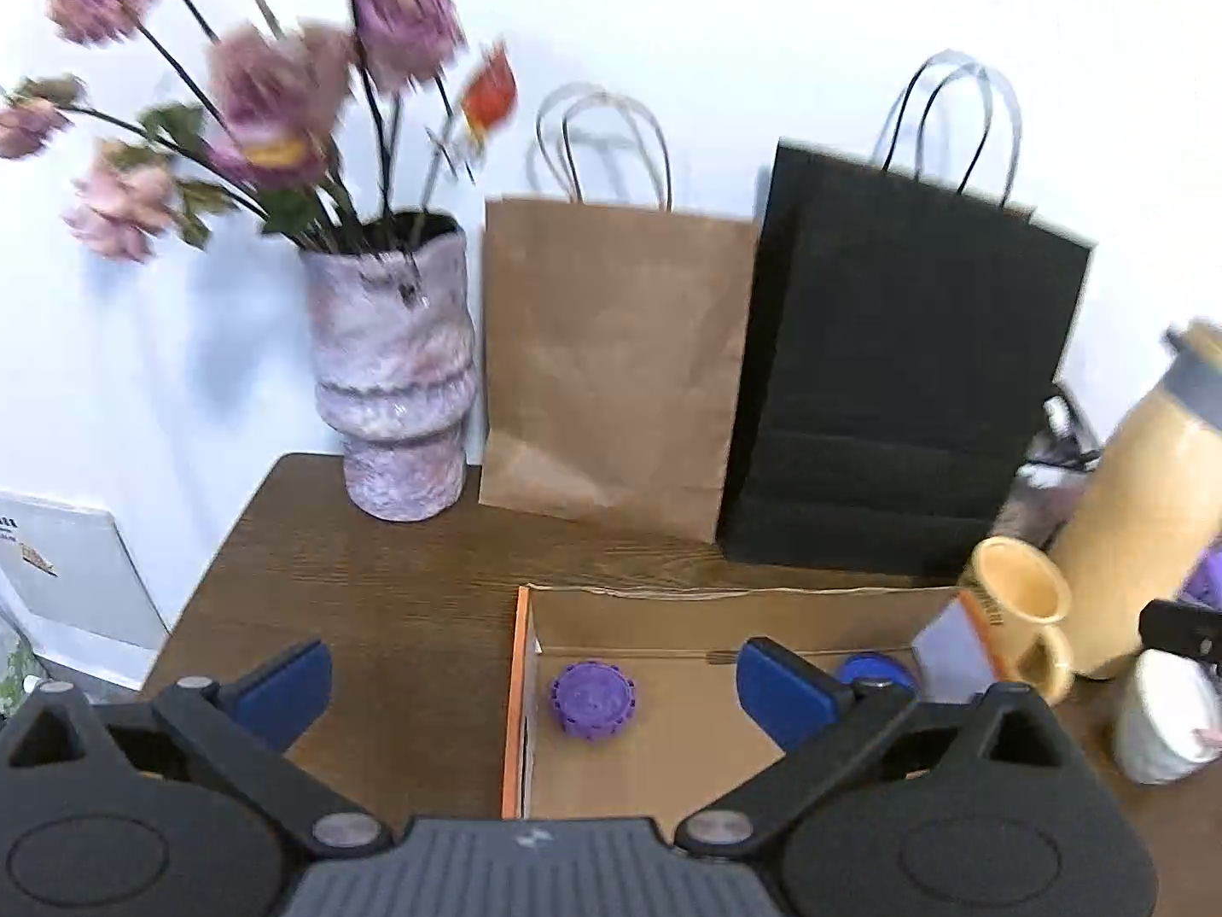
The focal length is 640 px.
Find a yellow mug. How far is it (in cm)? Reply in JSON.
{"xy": [1020, 593], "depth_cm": 40.7}
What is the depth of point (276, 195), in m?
0.366
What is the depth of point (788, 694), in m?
0.113
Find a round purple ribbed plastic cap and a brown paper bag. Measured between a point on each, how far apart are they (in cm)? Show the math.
Round purple ribbed plastic cap: pixel (593, 697), depth ≈ 38.5 cm
Brown paper bag: pixel (617, 312), depth ≈ 45.8 cm
Offset across the image ≈ 26.2 cm
Depth offset = 45.8 − 38.5 = 7.3 cm
Total distance = √(offset across the image² + depth offset²) = √(26.2² + 7.3²) = 27.2 cm
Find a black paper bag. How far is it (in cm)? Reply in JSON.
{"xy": [911, 316], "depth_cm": 37.9}
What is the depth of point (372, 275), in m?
0.394
